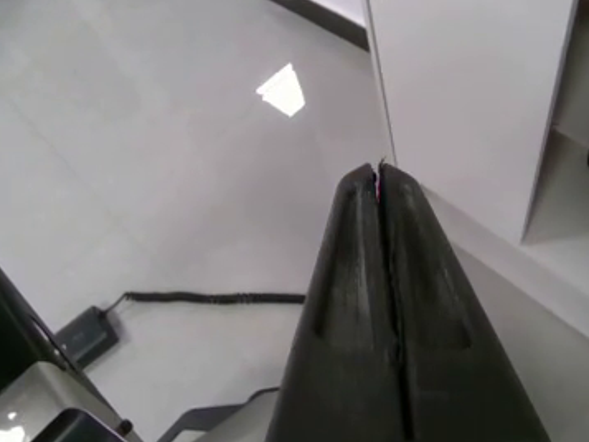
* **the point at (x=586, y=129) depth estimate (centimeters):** 60.0
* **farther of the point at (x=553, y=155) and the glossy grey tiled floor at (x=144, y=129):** glossy grey tiled floor at (x=144, y=129)
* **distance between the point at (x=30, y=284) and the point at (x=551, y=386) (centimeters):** 103.8
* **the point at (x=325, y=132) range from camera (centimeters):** 115.0
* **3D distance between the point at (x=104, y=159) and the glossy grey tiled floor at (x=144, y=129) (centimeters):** 11.4
